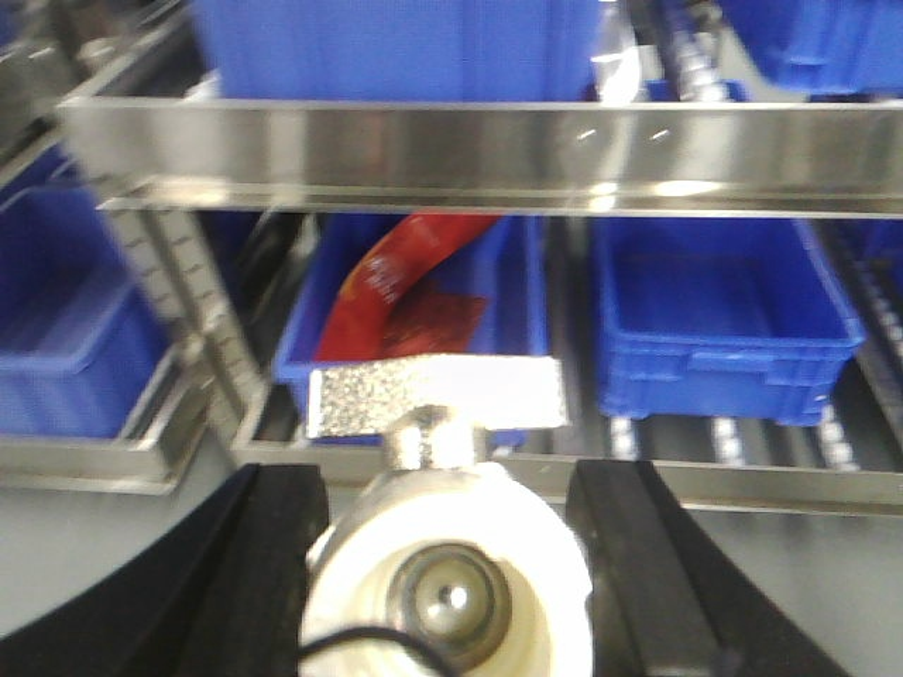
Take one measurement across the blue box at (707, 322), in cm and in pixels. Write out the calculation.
Real span ≈ 33.9 cm
Opposite edges: (600, 322), (858, 322)
Span in pixels = 858 − 600 = 258 px
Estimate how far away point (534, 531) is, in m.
0.107
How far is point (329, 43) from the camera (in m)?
0.582
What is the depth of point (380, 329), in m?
1.092
